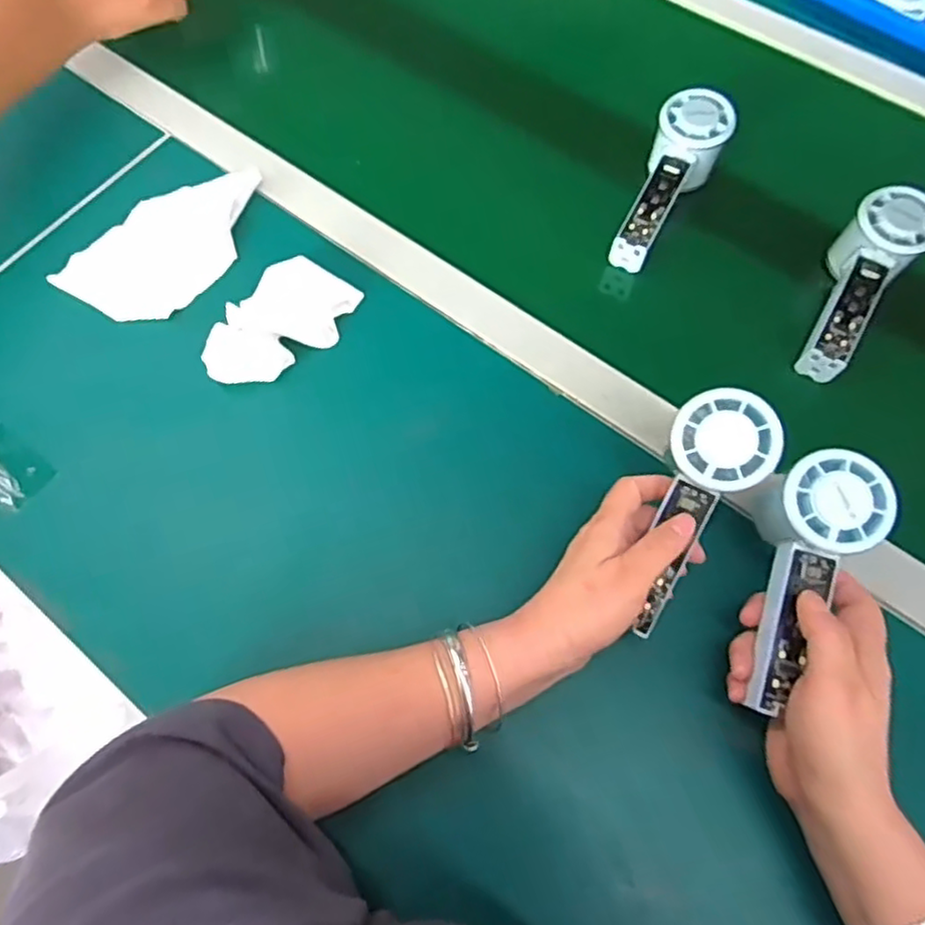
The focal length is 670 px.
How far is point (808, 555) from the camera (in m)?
0.372
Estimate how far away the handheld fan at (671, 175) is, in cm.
55.4
